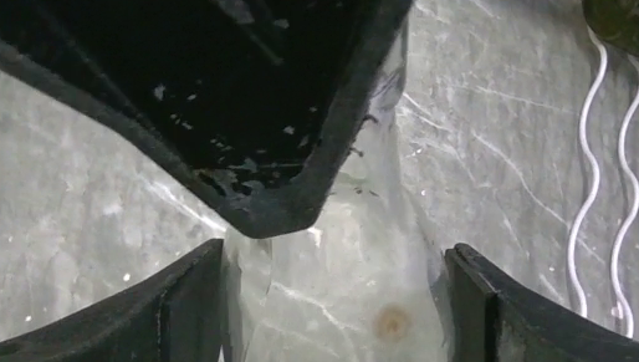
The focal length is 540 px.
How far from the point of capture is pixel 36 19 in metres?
0.054

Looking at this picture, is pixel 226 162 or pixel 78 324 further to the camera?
pixel 78 324

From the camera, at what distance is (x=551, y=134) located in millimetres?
371

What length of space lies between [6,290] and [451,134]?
0.259 m

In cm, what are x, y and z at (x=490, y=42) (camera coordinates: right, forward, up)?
(12.1, 37.3, 9.7)

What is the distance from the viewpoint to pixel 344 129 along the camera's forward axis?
0.209 ft

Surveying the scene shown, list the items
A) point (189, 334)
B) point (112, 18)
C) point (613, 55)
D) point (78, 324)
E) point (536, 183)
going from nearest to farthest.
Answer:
point (112, 18)
point (78, 324)
point (189, 334)
point (536, 183)
point (613, 55)

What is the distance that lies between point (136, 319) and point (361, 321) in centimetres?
4.3

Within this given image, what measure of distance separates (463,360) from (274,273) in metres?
0.050

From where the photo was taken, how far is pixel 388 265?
0.353ft

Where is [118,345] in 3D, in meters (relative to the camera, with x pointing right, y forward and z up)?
(-0.030, 0.083, -0.025)

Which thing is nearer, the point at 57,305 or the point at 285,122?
the point at 285,122

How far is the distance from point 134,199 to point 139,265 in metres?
0.033

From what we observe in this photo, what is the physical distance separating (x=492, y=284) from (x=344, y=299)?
0.030m

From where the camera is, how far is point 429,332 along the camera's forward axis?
4.50 inches

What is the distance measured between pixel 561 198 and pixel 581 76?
101mm

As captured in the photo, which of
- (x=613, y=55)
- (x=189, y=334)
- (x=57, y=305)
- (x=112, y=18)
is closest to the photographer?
(x=112, y=18)

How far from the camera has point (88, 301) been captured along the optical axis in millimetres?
262

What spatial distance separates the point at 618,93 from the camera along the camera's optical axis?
1.307 ft

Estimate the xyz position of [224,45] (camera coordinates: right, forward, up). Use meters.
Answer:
(-0.009, 0.056, 0.014)

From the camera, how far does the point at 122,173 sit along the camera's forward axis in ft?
0.920

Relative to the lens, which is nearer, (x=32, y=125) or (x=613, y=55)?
(x=32, y=125)

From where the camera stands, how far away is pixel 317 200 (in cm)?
7.6
